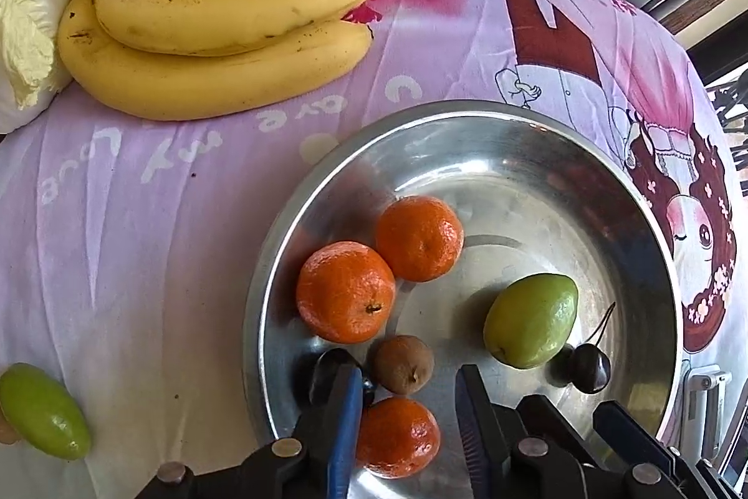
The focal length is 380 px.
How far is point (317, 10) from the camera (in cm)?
13.2
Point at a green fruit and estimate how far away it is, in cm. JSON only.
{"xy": [530, 321], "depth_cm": 15.6}
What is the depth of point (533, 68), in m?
0.217
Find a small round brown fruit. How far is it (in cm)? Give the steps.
Location: (401, 363)
Edges: (386, 387), (420, 340)
Size in the image = sqrt((420 - 386)**2 + (387 - 340)**2) = 58 px
Actual size ~ 2.4 cm
Distance from the camera = focal length * actual size / size in the image = 380 * 2.4 / 58 = 15.7 cm
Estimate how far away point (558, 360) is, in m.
0.195
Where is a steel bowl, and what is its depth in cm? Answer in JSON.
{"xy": [537, 197], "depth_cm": 20.0}
